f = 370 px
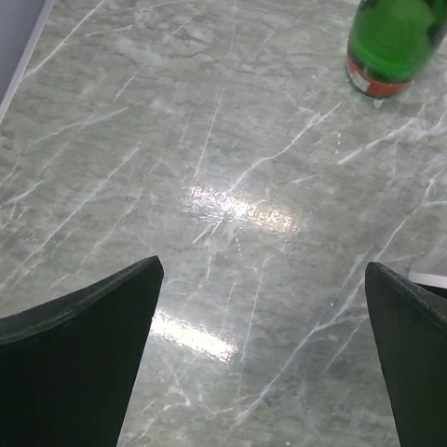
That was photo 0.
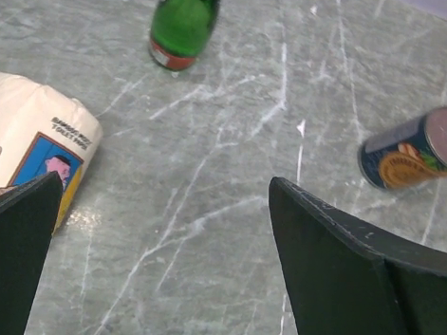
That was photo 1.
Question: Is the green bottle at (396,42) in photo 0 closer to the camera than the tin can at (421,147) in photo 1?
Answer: yes

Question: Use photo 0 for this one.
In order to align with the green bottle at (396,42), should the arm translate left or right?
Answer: right

